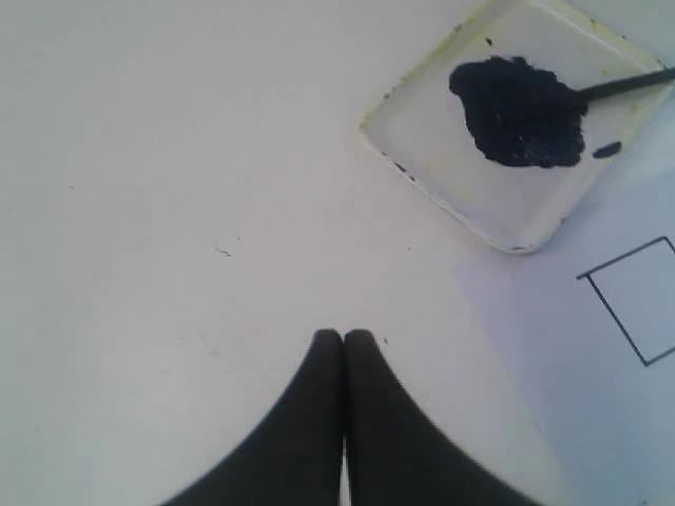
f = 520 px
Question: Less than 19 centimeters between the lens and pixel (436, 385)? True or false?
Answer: False

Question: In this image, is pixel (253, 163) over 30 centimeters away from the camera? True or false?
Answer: True

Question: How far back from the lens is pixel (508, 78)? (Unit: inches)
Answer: Roughly 19.6 inches

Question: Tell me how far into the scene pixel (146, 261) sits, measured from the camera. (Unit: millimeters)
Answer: Roughly 421 millimeters

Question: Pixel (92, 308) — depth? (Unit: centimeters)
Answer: Roughly 40.4 centimeters

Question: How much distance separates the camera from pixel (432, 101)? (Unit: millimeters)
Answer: Roughly 491 millimeters

